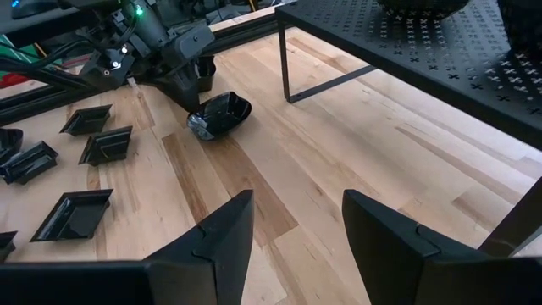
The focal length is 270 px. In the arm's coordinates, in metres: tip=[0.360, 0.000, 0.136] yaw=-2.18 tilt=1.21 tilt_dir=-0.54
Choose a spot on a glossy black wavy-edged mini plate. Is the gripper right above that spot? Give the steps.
Glossy black wavy-edged mini plate: at (74, 217)
Where the gripper would land: below the picture
Gap right in the picture ≈ -0.266 m
Gap up in the picture ≈ 0.108 m
Picture right, in the arm's axes = (cos(yaw), sin(yaw)) = (cos(-2.18), sin(-2.18)) = (-0.572, -0.820)
Picture up, in the arm's axes = (-sin(yaw), cos(yaw)) = (0.820, -0.572)
Move = gap right × picture right + gap up × picture up = -0.266 × (-0.572, -0.820) + 0.108 × (0.820, -0.572) = (0.241, 0.156) m
Target = tip + move = (0.360, 0.000) + (0.241, 0.156) = (0.601, 0.156) m
Distance to move = √(0.241² + 0.156²) = 0.287 m
Lined up (within 0.02 m)? 0.287 ≥ 0.02, so no
